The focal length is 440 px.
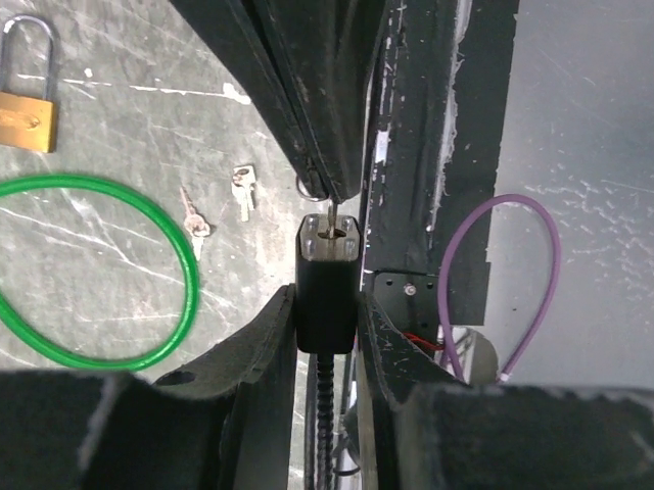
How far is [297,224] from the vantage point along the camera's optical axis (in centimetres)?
42.7

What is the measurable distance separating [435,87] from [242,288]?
265 mm

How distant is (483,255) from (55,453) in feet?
1.410

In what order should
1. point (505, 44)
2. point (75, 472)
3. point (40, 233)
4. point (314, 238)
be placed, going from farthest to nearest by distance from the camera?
point (40, 233), point (505, 44), point (314, 238), point (75, 472)

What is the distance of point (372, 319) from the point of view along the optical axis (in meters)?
0.112

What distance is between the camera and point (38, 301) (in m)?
0.439

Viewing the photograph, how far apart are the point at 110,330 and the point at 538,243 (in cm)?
43.1

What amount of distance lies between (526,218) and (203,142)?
0.316 metres

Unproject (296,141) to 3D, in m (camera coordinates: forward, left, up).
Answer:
(0.099, 0.007, 0.023)

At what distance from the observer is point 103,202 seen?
1.390ft

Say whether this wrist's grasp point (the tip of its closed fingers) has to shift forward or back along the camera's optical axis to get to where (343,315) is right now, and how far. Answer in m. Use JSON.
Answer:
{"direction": "back", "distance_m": 0.026}

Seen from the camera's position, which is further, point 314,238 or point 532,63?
point 532,63

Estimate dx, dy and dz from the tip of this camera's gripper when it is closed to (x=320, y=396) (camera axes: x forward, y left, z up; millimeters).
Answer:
(-14, 4, -28)

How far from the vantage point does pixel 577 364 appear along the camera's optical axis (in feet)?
1.459

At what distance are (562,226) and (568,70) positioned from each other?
0.480ft

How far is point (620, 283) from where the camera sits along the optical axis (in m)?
0.431

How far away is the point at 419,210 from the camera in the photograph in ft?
1.379

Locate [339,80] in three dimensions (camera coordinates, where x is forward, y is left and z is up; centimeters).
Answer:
(8.6, -0.3, 3.2)

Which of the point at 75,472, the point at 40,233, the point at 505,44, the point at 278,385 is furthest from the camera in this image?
the point at 40,233

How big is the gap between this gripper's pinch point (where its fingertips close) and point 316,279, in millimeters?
29

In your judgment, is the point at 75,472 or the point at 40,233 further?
the point at 40,233

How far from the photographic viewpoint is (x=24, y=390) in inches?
1.39

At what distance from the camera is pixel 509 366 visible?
0.440 m

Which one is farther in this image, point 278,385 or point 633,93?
point 633,93

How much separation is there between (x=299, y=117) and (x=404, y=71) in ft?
1.132

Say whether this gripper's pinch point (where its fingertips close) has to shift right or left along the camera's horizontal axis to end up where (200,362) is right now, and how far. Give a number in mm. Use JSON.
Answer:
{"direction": "left", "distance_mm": 26}

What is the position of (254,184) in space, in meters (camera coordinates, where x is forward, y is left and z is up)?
(0.421, 0.067, 0.057)
